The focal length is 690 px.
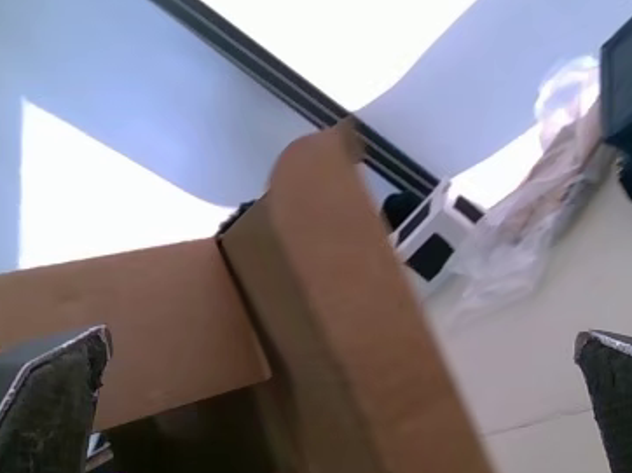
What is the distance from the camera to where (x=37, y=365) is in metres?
0.08

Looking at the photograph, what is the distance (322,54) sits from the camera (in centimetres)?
94.2

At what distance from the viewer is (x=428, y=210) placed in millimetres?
737

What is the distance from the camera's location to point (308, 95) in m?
0.96

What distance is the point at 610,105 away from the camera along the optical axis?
0.49 metres

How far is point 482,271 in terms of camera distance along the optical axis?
2.030ft

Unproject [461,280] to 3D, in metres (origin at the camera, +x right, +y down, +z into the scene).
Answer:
(0.149, 0.046, 0.699)

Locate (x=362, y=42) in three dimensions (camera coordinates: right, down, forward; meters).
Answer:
(0.060, -0.251, 0.919)

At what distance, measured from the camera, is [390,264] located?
0.358ft

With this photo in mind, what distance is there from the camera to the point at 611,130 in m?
0.46

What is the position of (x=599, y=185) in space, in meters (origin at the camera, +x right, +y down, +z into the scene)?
(0.227, -0.040, 0.553)

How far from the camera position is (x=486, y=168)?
89.8 centimetres
